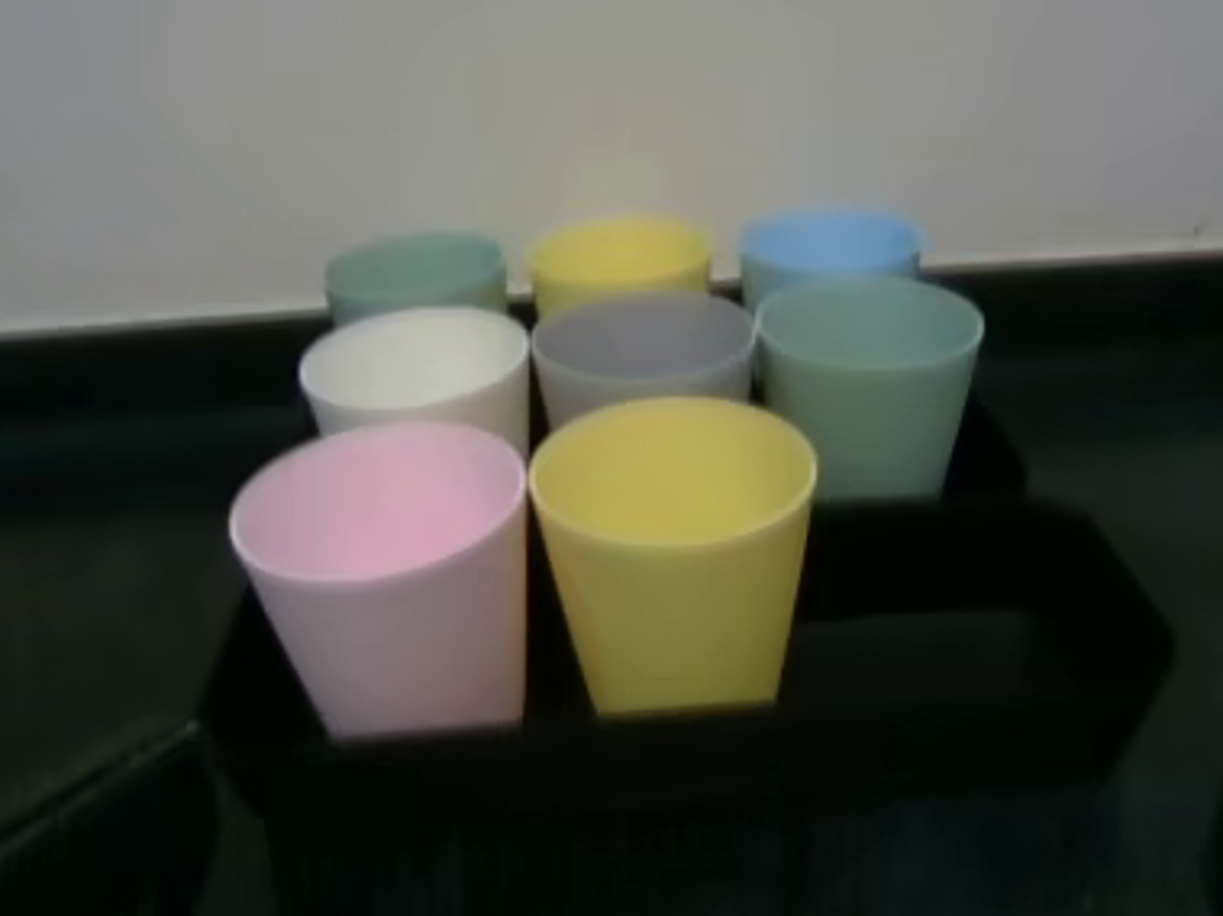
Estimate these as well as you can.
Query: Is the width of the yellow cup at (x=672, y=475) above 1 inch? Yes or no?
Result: Yes.
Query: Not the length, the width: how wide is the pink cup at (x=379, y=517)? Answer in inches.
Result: 2.7 inches, roughly.
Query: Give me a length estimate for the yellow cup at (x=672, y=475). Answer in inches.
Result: Around 3.7 inches, longest side.
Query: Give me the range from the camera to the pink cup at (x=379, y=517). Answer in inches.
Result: About 12.4 inches from the camera.
